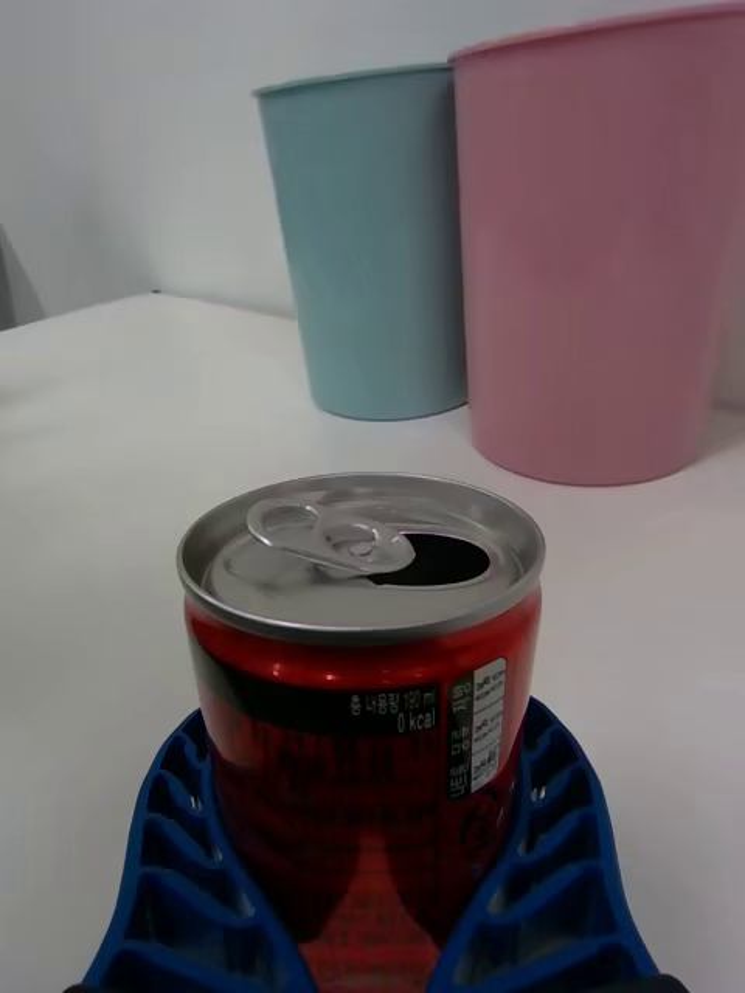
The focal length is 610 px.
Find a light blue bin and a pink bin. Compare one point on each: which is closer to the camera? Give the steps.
Light blue bin: at (368, 191), depth ≈ 37.5 cm
Pink bin: at (604, 219), depth ≈ 28.2 cm
Compare the depths: 28.2 < 37.5
Closer: pink bin
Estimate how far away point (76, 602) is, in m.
0.316
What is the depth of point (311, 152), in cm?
37.4
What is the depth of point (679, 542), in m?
0.308
